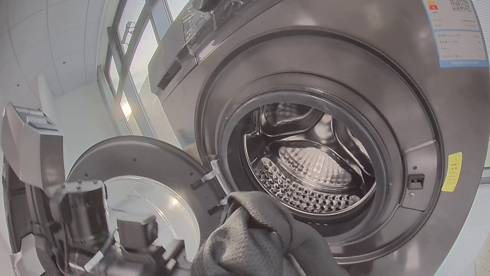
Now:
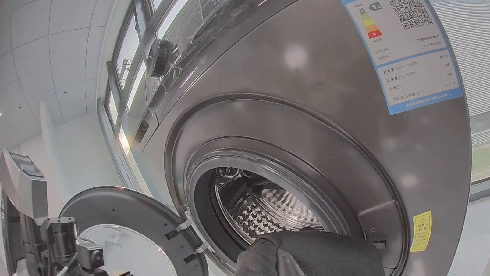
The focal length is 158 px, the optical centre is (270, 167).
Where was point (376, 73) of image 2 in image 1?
[433, 34]
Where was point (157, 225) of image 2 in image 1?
[182, 175]
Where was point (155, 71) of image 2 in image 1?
[205, 6]
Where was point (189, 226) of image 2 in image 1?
[214, 177]
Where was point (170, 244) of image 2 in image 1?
[195, 194]
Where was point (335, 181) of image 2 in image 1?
[389, 118]
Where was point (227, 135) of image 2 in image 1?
[286, 70]
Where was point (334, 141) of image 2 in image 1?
[395, 81]
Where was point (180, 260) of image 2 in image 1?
[204, 211]
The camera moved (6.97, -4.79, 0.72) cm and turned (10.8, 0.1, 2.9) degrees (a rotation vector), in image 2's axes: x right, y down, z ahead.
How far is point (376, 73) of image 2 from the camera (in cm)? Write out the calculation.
In image 1: (433, 34)
Lens distortion: too large to triangulate
Estimated depth ≈ 9.2 cm
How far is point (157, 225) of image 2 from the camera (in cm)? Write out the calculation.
In image 1: (182, 175)
Lens distortion: too large to triangulate
Estimated depth ≈ 30.8 cm
